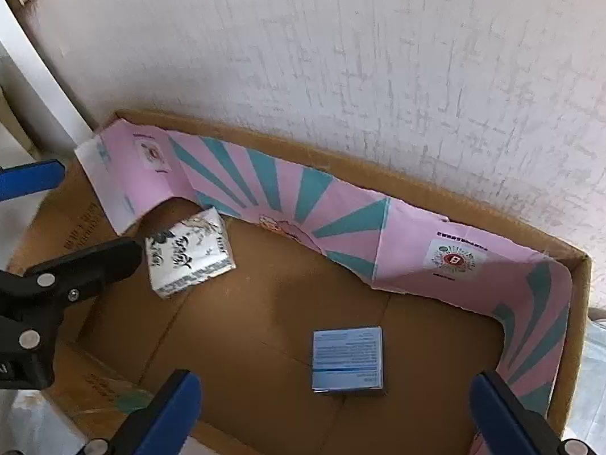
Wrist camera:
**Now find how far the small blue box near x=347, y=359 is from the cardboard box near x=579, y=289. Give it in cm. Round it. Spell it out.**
Eleven centimetres.

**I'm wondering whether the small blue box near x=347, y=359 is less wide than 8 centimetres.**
Yes.

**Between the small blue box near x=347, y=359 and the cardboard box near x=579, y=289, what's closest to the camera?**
The cardboard box.

